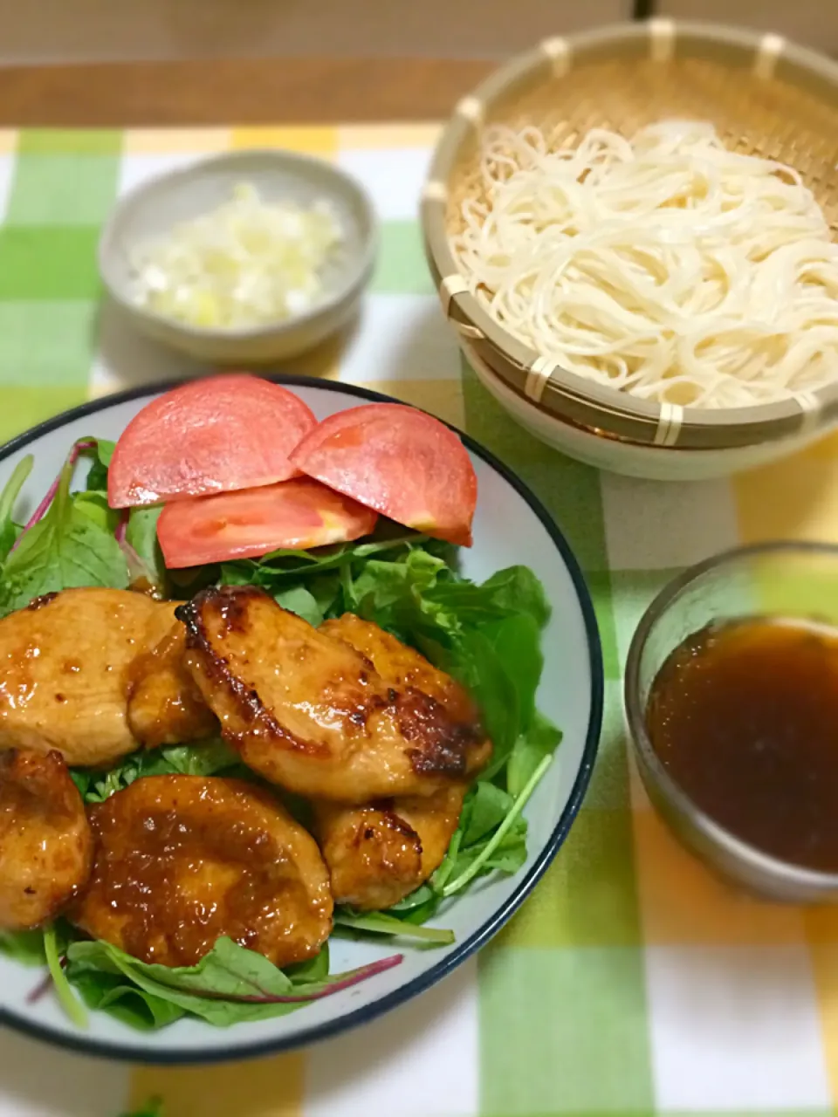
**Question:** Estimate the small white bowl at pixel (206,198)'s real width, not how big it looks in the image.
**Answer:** 11.4 centimetres.

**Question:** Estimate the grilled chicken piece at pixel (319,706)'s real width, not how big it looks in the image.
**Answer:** 4.6 centimetres.

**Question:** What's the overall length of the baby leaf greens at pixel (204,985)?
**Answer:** 9.5 centimetres.

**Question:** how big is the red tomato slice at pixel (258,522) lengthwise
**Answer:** 7.3 centimetres.

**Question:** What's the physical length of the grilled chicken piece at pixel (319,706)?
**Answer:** 9.7 centimetres.

